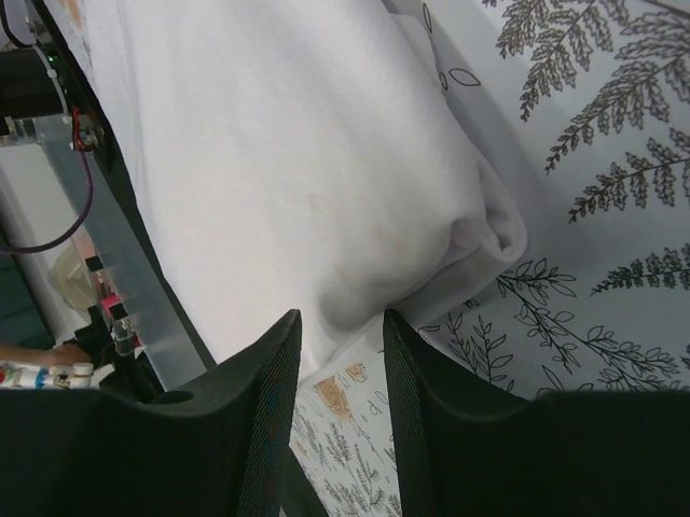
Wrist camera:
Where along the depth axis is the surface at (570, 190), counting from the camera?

about 9.4 centimeters

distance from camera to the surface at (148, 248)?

about 43.7 centimeters

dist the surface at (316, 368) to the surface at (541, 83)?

about 13.3 centimeters

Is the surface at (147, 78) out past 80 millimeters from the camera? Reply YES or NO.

YES

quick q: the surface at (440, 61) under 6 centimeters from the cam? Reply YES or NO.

NO

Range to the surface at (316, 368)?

about 17.9 centimeters

